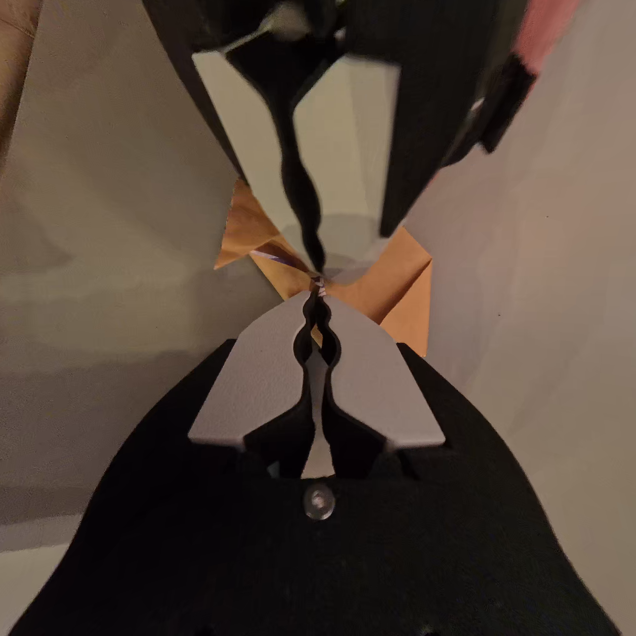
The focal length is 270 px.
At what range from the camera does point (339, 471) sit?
0.528ft

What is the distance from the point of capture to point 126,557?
4.2 centimetres

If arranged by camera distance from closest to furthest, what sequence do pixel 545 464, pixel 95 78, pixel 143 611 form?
pixel 143 611 → pixel 95 78 → pixel 545 464

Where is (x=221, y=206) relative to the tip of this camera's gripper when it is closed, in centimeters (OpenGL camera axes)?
(-5.1, 4.8, 0.4)

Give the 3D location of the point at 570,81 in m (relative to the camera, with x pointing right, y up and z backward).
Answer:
(0.122, 0.114, -0.129)

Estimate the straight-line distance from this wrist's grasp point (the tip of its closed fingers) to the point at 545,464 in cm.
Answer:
16.8

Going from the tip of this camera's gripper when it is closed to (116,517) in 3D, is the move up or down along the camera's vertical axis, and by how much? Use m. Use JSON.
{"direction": "down", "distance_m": 0.048}

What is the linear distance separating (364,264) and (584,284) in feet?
0.44

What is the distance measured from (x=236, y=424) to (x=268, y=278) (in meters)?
0.09

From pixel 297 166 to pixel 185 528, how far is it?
9.6 centimetres

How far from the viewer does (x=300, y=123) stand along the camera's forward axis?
0.218 ft

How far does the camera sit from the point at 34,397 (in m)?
0.16

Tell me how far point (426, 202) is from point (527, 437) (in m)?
0.15

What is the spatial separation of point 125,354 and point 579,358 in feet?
0.84

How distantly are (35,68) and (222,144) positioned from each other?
0.411 feet

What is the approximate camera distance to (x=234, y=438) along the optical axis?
0.207 feet

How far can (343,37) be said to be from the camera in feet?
0.16

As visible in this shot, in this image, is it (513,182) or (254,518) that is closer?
(254,518)

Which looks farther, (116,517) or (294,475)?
(294,475)

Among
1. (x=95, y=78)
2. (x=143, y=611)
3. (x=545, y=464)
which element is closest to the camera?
(x=143, y=611)

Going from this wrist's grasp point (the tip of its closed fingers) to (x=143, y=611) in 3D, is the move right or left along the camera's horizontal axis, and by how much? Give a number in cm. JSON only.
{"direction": "left", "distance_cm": 2.5}

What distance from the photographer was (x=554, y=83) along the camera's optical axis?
0.13 m

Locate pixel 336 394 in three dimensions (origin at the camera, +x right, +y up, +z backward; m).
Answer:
(0.005, -0.021, -0.075)

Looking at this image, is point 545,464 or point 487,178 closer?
point 487,178

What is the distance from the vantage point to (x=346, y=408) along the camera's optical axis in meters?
0.07

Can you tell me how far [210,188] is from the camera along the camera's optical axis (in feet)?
0.45

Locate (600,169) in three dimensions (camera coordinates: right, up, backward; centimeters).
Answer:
(14.3, 7.5, -13.4)
